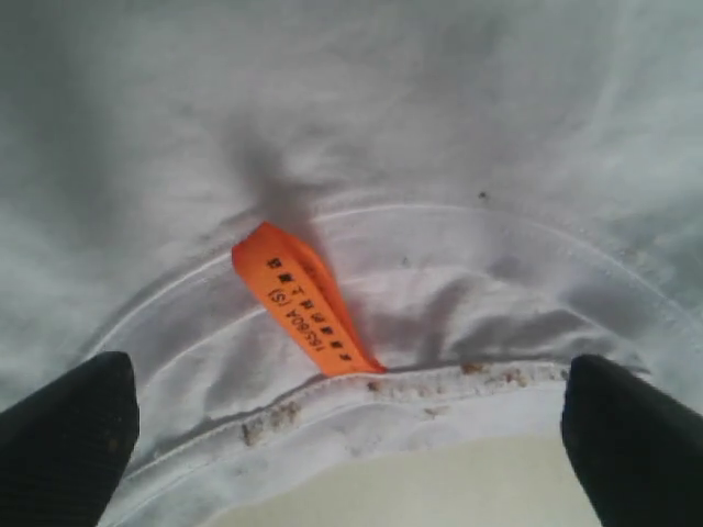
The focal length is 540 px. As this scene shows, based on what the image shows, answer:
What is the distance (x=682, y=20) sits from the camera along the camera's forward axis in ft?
0.399

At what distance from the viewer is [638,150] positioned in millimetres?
131

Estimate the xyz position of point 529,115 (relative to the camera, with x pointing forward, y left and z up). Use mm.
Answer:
(128, -42, 29)

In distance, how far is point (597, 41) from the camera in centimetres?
12.3

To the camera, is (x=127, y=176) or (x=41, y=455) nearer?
(x=41, y=455)

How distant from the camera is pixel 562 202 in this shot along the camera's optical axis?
134 mm

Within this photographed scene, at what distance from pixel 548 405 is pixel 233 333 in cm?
8.8

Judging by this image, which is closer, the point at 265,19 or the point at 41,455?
the point at 41,455

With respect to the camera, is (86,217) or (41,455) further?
(86,217)

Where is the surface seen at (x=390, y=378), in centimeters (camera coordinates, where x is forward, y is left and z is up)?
(14.4, -1.1, -3.6)

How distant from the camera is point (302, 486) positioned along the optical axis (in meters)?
0.161

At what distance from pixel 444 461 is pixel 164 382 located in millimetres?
83

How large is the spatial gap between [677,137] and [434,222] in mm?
60

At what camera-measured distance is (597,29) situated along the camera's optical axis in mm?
122

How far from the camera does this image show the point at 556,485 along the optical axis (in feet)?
0.533

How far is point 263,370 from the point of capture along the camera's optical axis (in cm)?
14.6

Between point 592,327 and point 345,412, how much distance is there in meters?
0.069

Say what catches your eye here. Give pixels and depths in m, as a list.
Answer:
- orange neck tag [302,298]: 0.126 m
- neck collar [438,385]: 0.142 m
